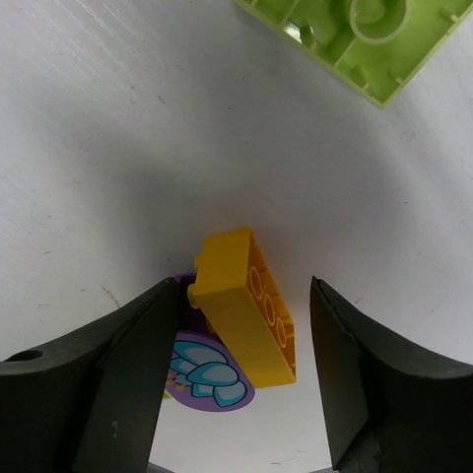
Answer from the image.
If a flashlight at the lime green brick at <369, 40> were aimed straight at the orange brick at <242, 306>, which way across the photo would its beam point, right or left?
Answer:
left
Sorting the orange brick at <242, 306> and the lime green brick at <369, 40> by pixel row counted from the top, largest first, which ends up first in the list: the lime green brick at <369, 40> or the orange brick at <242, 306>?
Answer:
the orange brick
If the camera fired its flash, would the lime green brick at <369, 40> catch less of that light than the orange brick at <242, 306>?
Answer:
no
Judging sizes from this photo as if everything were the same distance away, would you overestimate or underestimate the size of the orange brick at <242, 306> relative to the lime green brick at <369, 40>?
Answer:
underestimate
